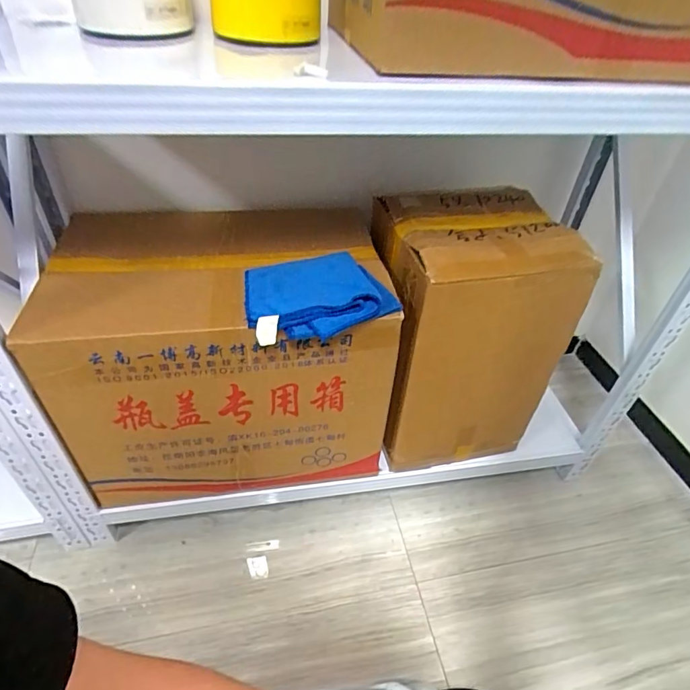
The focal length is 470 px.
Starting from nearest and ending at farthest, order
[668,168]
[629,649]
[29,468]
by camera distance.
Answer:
[29,468]
[629,649]
[668,168]

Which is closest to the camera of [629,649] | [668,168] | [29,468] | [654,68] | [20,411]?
[654,68]

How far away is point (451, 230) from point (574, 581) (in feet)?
2.72

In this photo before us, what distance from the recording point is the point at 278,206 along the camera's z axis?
1017 millimetres

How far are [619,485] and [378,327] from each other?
3.050 ft

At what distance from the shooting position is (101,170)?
0.93 metres

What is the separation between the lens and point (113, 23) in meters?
0.65

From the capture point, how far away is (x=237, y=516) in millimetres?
1105

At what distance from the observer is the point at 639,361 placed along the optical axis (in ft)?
3.09

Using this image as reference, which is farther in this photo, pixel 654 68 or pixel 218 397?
pixel 218 397

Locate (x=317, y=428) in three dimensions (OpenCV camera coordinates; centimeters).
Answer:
(-5.2, 15.7, 88.1)

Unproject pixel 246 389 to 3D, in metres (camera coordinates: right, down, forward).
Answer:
(-0.165, 0.075, 0.781)

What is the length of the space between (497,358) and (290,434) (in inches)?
16.12

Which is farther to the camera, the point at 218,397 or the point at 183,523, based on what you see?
the point at 183,523

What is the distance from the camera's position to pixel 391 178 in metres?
0.87

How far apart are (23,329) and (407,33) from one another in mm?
642

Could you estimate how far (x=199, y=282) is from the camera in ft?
2.63

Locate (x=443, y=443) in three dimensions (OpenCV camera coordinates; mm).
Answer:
(212, 212, 1001)

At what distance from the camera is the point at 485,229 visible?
0.82 meters

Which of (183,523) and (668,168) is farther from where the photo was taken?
(668,168)

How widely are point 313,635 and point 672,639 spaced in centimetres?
74.1

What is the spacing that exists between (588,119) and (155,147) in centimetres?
71.2

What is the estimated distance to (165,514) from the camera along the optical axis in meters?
0.99
